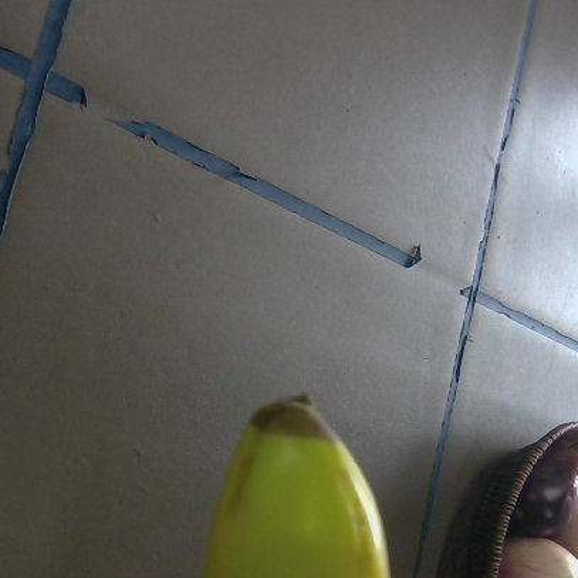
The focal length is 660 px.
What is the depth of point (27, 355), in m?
0.311
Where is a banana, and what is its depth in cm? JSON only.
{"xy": [297, 554], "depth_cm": 11.5}
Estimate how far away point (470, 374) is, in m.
0.560
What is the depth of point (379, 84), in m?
0.459
